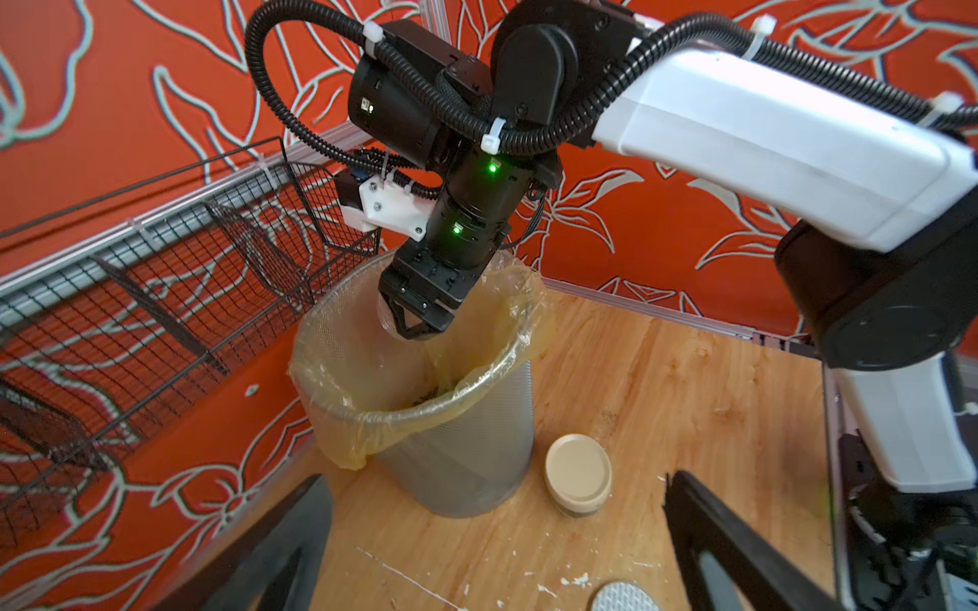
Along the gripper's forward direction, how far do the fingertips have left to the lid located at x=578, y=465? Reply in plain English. 9.0 inches ahead.
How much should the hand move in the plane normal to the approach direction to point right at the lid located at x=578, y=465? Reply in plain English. You'd move 4.1 inches right and 11.0 inches down.
